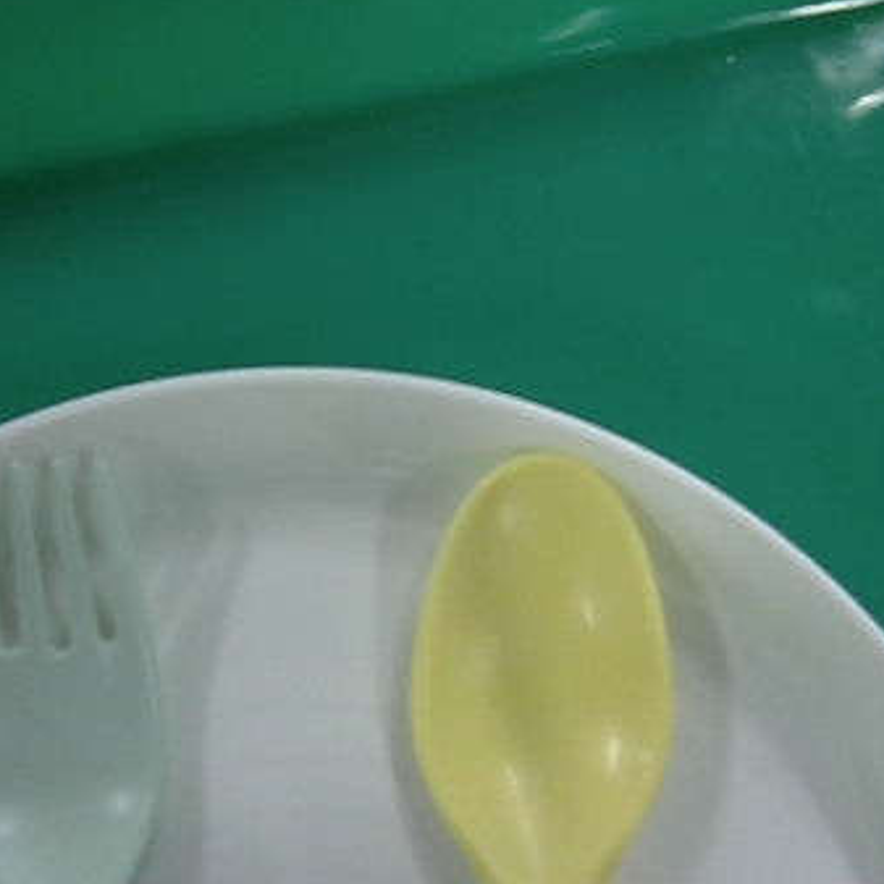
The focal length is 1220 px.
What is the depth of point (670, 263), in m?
0.178
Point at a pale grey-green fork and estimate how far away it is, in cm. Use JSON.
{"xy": [61, 727], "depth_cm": 15.5}
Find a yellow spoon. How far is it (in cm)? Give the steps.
Position in the image: (544, 701)
Endpoints: (423, 775), (659, 775)
Apparent span = 659 - 423 = 236 px
Physical span ≈ 2.9 cm
Depth = focal length * physical span / apparent span = 1220 * 2.9 / 236 = 15.0 cm
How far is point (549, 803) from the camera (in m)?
0.151
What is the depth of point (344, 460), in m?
0.162
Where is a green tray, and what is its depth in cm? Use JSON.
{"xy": [848, 166], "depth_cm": 18.1}
